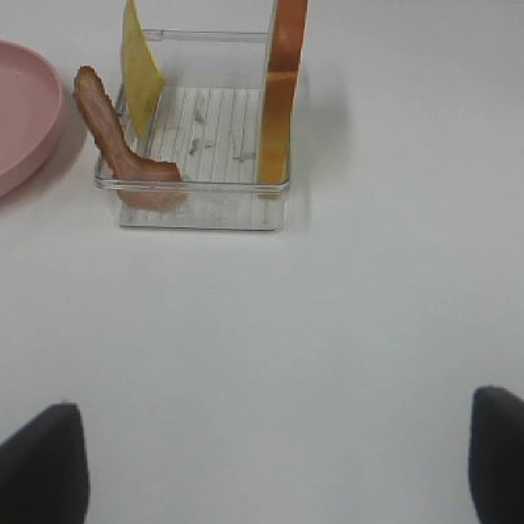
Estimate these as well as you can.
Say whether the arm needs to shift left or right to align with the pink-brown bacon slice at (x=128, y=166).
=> left
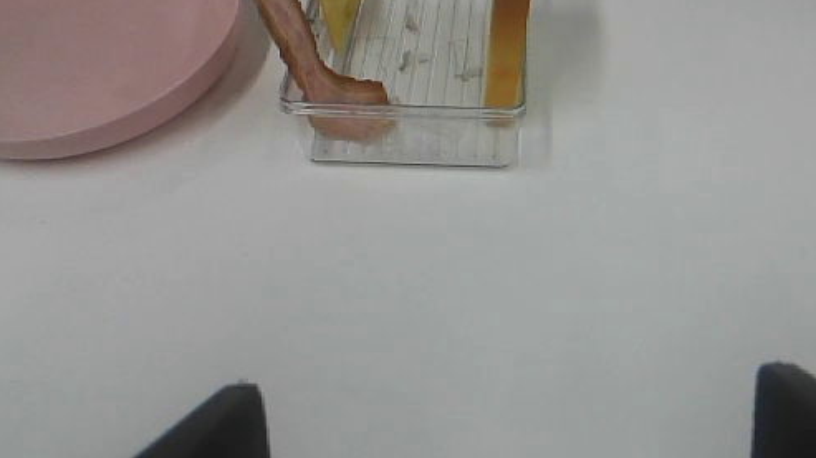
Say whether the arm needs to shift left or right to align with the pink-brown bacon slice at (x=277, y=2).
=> left
